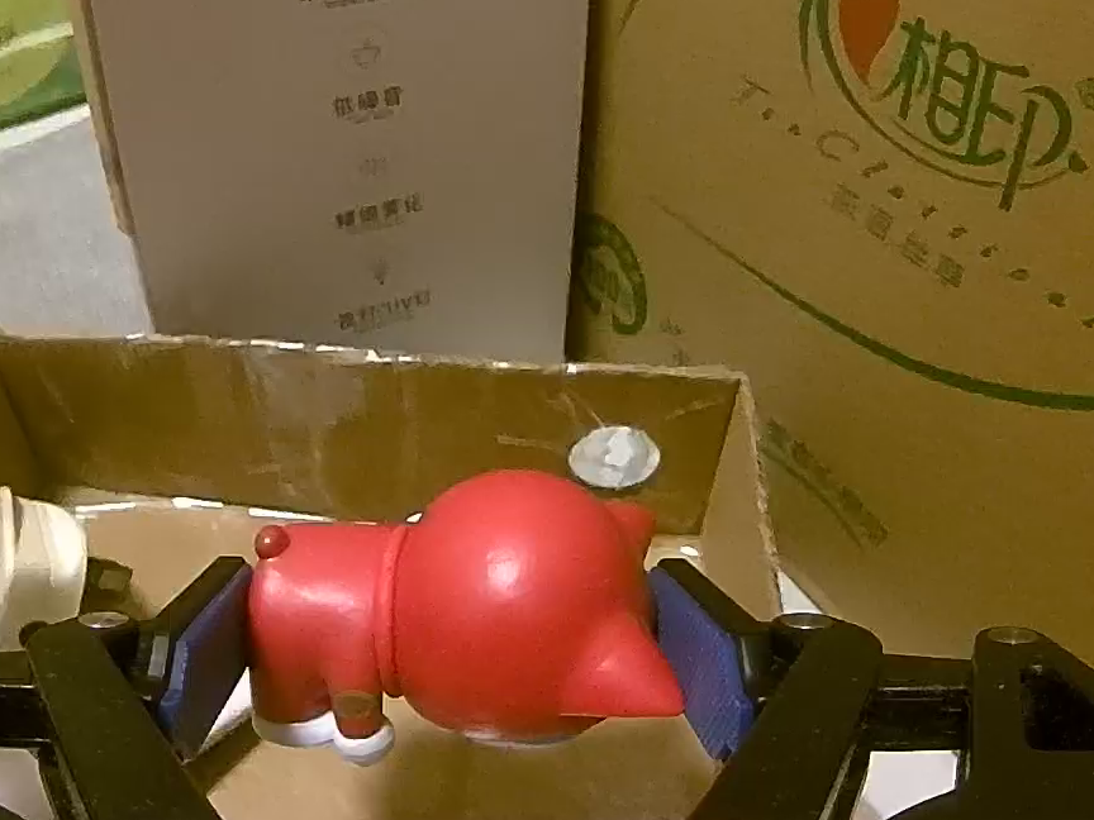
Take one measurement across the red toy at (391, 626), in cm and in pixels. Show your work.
Actual size: about 5.4 cm
Endpoints: (251, 650), (646, 585)
Size in the image = sqrt((646 - 251)^2 + (650 - 585)^2) = 400 px
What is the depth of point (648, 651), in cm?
11.6
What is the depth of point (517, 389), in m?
0.234
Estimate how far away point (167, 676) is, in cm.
9.5
